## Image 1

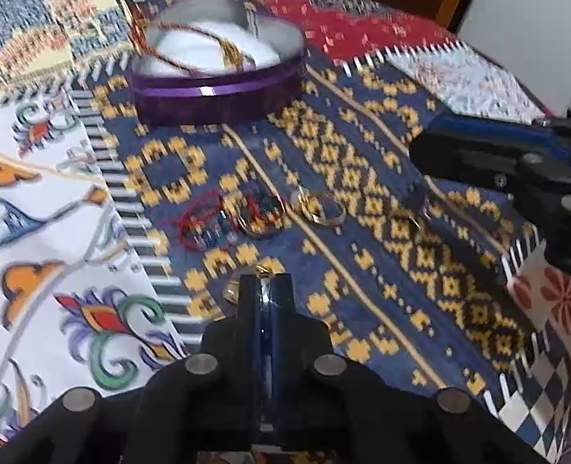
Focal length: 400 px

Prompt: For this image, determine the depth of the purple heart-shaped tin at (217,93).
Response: 18.9 cm.

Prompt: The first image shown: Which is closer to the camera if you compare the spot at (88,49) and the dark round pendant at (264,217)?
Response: The dark round pendant at (264,217).

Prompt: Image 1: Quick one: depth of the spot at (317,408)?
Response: 7.4 cm.

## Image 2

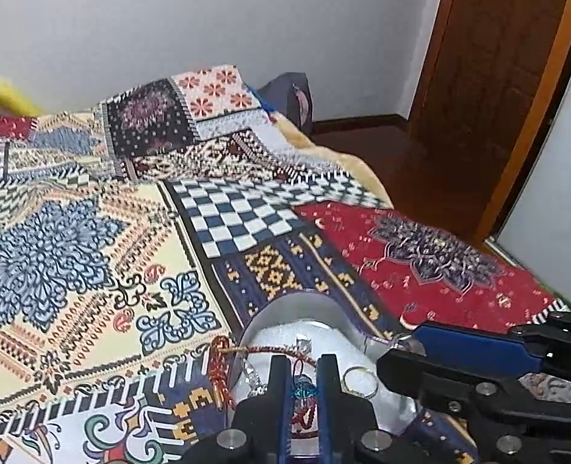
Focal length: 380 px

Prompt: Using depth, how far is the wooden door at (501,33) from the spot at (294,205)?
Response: 173.4 cm.

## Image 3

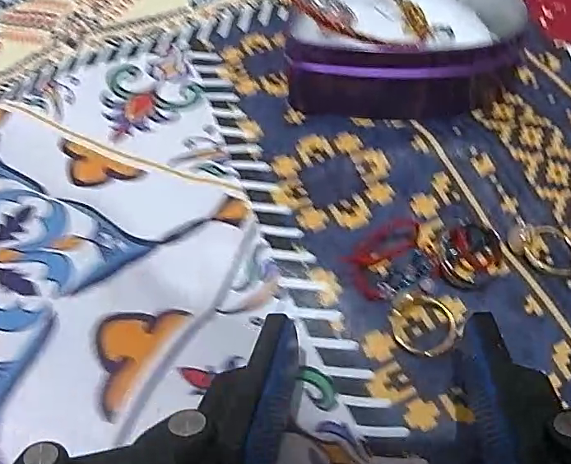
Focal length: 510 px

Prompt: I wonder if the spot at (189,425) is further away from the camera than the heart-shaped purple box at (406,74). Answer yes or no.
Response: No.

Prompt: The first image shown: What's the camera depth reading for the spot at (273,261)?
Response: 16.7 cm.

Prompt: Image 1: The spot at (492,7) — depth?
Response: 92.3 cm.

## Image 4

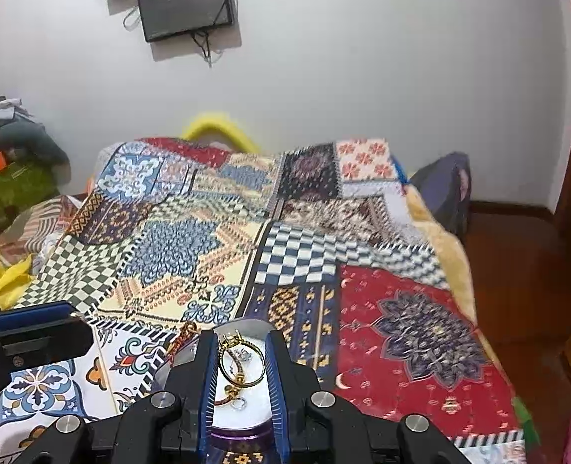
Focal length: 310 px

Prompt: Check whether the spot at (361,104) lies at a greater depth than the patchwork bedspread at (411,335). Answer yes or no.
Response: Yes.

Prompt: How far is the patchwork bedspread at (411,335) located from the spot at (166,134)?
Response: 147.5 cm.

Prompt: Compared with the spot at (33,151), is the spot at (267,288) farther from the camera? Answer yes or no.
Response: No.

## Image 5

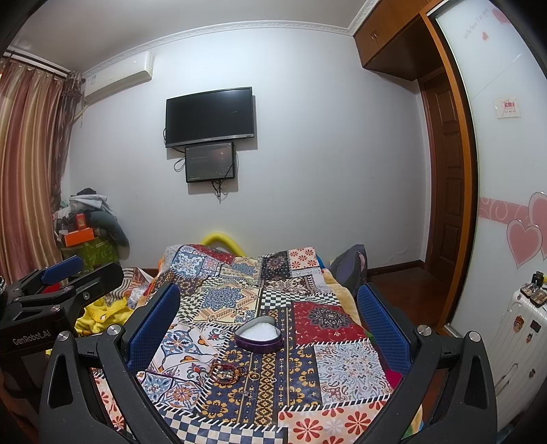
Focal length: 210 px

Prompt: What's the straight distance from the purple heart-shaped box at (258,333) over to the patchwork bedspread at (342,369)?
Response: 19.7 cm.

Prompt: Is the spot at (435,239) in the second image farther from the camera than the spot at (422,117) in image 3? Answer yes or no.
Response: Yes.

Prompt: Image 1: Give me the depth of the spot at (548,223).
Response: 9.1 cm.

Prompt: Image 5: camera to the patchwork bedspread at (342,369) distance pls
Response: 28.7 cm.

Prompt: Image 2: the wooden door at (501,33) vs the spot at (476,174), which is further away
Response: The spot at (476,174).

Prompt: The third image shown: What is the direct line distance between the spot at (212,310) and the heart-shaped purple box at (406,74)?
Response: 10.4 cm.

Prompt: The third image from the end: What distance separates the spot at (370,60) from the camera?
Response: 16.8 cm.

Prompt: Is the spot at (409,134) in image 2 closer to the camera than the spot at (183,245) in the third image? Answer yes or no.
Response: No.

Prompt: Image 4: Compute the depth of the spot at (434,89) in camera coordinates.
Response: 123.2 cm.

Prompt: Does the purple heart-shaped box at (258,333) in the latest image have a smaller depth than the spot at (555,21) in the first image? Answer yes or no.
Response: Yes.

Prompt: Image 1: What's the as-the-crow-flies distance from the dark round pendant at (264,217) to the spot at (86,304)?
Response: 8.6 cm.

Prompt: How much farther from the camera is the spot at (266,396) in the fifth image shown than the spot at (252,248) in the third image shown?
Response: 9.3 cm.

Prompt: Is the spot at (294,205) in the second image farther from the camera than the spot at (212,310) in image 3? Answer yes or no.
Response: Yes.

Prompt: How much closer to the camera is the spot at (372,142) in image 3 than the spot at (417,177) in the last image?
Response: 149.3 cm.

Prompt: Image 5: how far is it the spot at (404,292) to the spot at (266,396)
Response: 176.5 cm.

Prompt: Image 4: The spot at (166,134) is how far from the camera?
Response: 140.6 cm.

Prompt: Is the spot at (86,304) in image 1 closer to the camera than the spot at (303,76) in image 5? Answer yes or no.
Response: Yes.

